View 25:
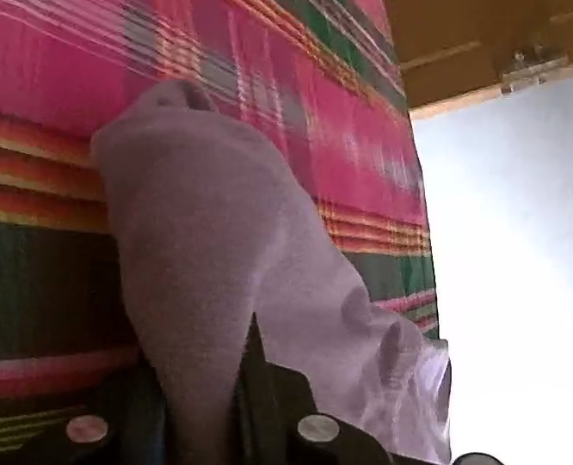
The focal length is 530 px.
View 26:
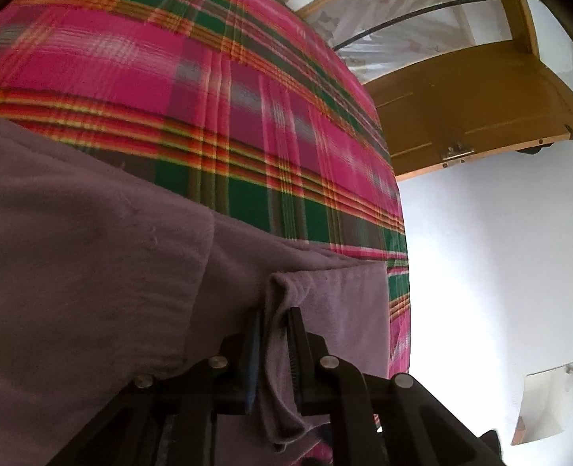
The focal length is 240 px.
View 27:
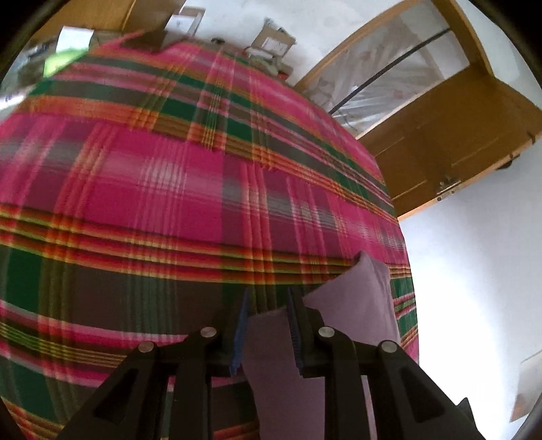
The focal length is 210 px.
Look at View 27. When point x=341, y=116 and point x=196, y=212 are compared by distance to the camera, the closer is point x=196, y=212.
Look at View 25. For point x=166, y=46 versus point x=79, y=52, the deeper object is point x=166, y=46.
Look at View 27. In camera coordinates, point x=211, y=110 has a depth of 21.1 centimeters.
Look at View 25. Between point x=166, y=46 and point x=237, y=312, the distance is 14.2 centimeters.
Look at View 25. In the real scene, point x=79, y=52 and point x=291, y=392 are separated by 13.0 centimeters, point to point.
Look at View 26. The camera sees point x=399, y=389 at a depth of 6.0 centimeters.
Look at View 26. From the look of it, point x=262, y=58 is 20.9 centimeters from the camera.
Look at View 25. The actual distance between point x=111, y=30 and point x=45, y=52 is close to 3.6 centimeters.
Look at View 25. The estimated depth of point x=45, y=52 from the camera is 14.5 centimeters.
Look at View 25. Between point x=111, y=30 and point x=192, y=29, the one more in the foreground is point x=111, y=30.
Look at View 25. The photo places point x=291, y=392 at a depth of 9.7 centimeters.
